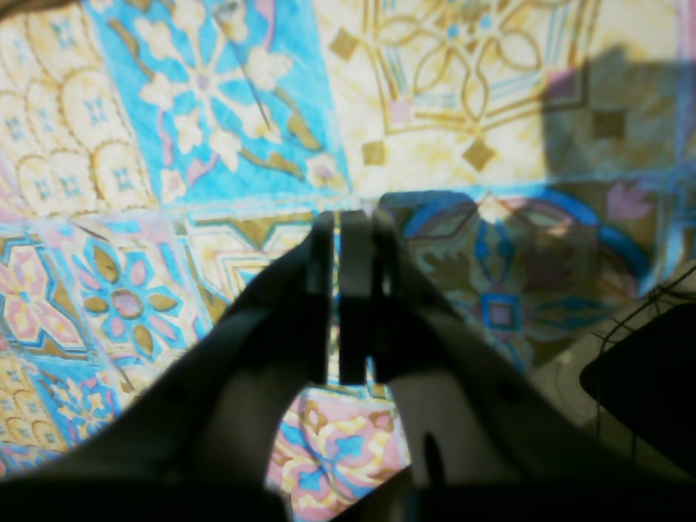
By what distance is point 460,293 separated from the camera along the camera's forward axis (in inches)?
5.66

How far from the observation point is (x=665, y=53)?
0.099 metres

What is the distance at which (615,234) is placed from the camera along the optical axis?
118mm

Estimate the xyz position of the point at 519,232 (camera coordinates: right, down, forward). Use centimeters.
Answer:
(5.5, -0.9, 12.8)

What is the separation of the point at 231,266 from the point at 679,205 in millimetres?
159

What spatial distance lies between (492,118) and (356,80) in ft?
0.143

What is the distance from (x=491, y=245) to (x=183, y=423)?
0.108 meters

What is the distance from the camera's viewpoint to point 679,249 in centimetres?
11.4

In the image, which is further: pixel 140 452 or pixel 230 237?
pixel 230 237

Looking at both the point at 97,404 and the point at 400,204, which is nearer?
the point at 400,204

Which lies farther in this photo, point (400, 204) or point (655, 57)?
point (400, 204)

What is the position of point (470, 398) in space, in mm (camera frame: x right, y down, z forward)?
(19, 21, 61)

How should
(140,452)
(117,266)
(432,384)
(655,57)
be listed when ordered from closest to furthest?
1. (140,452)
2. (432,384)
3. (655,57)
4. (117,266)

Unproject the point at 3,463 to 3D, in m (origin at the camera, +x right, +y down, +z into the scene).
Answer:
(-0.318, 0.187, 0.370)

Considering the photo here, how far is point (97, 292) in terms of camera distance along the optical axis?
8.69 inches

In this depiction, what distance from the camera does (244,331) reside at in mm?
75

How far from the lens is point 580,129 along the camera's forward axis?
11.2 centimetres

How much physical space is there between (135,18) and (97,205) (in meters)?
0.088

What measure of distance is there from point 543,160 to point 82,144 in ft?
0.620

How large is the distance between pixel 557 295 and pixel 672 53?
7.2 centimetres

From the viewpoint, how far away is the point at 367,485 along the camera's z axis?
203mm

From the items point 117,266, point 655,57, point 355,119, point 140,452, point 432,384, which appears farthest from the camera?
point 117,266

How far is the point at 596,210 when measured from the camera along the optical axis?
0.118 m
